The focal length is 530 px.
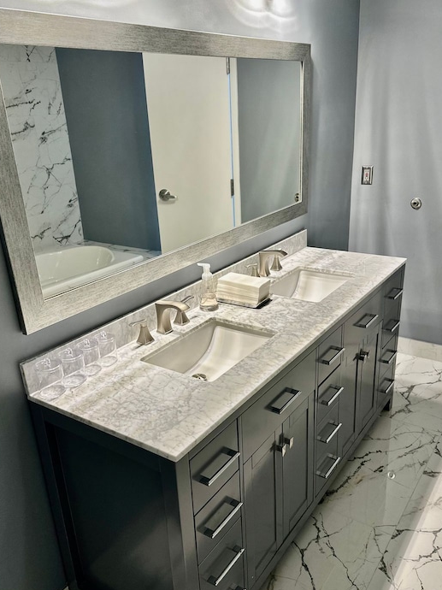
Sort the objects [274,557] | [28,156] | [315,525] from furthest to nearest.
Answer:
[315,525]
[274,557]
[28,156]

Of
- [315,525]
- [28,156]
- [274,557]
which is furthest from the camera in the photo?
[315,525]

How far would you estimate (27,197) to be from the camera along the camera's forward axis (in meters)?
1.40

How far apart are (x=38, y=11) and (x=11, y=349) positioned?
866 mm

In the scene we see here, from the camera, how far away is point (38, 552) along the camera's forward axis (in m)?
1.62

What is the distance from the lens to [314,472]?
6.44ft

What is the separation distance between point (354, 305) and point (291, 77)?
116 centimetres

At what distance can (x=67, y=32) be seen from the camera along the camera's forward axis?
1419 mm

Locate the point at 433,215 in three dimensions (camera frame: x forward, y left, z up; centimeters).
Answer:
(309, -122, 46)

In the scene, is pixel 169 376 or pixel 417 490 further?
pixel 417 490

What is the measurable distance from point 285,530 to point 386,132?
7.53 feet

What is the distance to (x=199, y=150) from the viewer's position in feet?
6.67

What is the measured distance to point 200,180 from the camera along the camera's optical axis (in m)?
2.05

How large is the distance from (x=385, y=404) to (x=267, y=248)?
1.01 m

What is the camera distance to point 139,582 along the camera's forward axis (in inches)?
59.4

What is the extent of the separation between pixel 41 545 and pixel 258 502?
0.69 m

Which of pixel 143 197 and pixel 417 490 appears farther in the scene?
pixel 417 490

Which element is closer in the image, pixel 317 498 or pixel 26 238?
pixel 26 238

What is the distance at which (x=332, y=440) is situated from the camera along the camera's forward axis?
2.09 metres

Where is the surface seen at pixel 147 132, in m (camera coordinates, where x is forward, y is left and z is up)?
(1.79, 0.24, 0.54)

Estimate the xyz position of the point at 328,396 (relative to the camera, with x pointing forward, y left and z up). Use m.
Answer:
(1.98, -0.40, -0.38)

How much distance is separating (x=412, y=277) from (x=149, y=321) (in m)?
2.02

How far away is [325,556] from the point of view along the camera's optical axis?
6.37 feet
